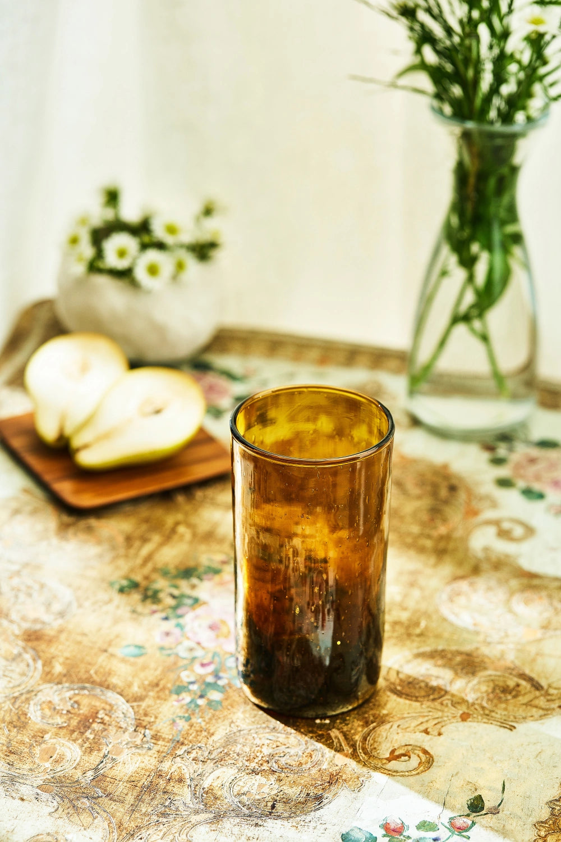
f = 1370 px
Between the tall highball glass and the halved pear at column 141, row 420, the bigger item is the tall highball glass.
End to end, the glass rim at column 312, row 460 spans about 7.4 cm.
To fit around the tall highball glass, the fingers should spread 7.1 cm.
Measured along its longest side, the white ceramic vase at column 142, row 312 is about 11.4 cm.
Seen from the camera, of the clear glass vase at column 476, row 295 and the tall highball glass the further one is the clear glass vase.
The physical length of the clear glass vase at column 476, row 295 comes to roughly 19.8 cm.
